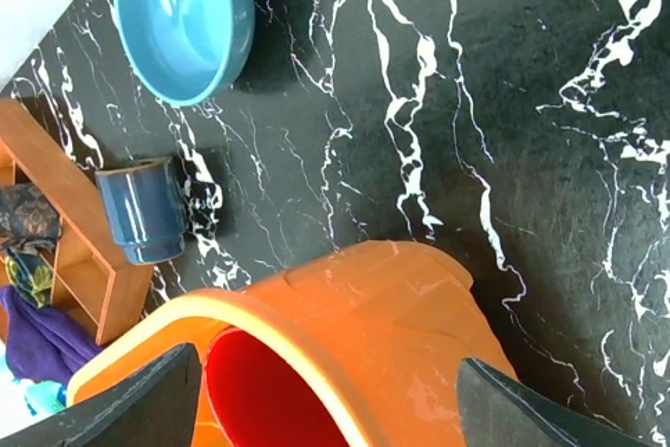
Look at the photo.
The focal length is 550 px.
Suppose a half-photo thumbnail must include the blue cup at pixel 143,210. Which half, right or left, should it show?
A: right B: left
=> B
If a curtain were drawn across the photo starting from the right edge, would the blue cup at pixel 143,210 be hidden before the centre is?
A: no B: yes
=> A
